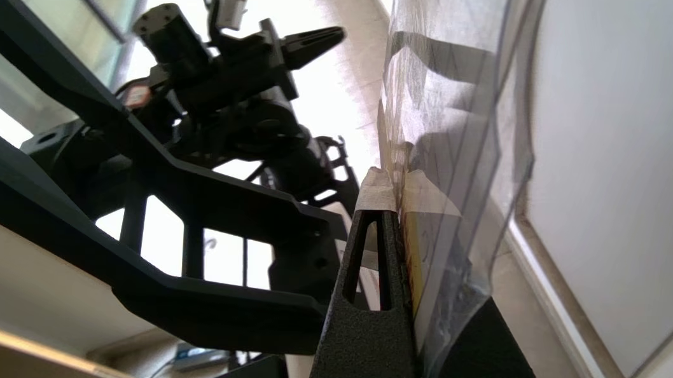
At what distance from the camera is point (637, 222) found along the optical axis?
629 millimetres

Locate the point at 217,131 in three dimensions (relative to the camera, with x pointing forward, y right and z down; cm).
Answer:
(48.0, -13.5, -6.5)

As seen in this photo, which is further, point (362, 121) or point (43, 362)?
point (362, 121)

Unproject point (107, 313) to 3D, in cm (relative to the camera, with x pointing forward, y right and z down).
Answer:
(136.4, -73.9, 40.5)

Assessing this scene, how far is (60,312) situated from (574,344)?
4.951 feet

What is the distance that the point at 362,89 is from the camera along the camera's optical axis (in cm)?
213.6

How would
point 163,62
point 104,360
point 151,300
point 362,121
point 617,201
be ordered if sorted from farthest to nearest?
point 362,121, point 104,360, point 617,201, point 163,62, point 151,300

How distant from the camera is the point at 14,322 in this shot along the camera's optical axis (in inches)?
48.79

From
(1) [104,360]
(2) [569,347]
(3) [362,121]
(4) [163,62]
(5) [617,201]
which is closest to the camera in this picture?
(4) [163,62]

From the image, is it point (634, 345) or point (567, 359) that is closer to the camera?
point (634, 345)

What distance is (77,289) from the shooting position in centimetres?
124.7

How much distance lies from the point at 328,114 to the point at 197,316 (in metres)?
1.975

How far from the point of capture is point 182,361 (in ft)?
4.837

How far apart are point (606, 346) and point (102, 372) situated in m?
1.487

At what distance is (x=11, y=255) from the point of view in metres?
1.092

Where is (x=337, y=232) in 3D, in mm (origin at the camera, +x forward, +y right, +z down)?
(273, 1, 29)

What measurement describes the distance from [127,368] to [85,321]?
29.7cm

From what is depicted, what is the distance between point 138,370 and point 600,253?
5.061 ft

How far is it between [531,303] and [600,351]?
0.306 meters

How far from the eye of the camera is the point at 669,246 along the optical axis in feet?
1.856

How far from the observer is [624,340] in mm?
836

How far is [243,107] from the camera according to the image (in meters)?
0.481
